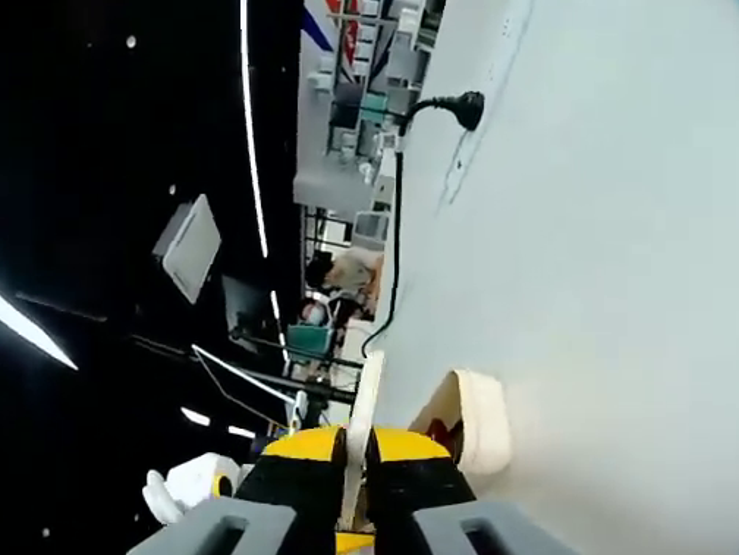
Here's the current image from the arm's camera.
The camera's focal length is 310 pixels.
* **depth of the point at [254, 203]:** 4.34 m.
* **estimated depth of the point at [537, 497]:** 0.10 m.
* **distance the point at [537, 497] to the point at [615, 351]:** 0.08 m.
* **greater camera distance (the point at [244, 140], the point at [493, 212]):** The point at [244, 140].
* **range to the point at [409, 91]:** 3.20 m.
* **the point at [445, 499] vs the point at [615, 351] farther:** The point at [615, 351].
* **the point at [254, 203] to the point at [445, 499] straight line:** 4.77 m.
